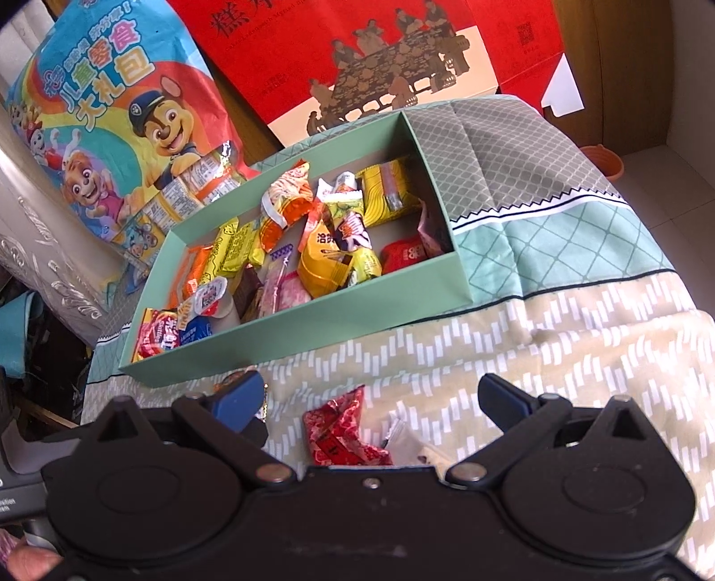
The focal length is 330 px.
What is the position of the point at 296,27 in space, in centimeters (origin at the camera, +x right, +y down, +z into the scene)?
(-10.0, -36.4, 33.5)

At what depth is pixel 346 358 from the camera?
26.1cm

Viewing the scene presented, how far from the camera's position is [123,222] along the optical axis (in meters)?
0.433

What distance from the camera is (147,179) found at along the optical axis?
40.8cm

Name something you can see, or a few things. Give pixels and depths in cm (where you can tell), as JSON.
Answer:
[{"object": "red foil candy", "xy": [344, 429], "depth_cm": 19.7}, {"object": "small clear wrapper", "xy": [402, 439]}]

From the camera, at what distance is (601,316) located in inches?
7.50

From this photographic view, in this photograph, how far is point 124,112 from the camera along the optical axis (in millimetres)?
343

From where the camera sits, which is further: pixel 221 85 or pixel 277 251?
pixel 221 85

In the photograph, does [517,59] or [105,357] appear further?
[105,357]

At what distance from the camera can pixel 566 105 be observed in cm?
48.0

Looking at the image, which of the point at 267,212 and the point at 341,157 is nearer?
the point at 267,212

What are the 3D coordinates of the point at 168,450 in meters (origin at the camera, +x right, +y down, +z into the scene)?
(-0.042, 0.032, 0.054)

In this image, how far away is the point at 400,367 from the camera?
23.7 centimetres

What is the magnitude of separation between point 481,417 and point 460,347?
0.053m

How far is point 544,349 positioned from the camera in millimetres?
181

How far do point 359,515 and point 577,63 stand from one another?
0.993 m

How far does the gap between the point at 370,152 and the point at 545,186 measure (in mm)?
213

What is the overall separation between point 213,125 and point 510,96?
0.438 m
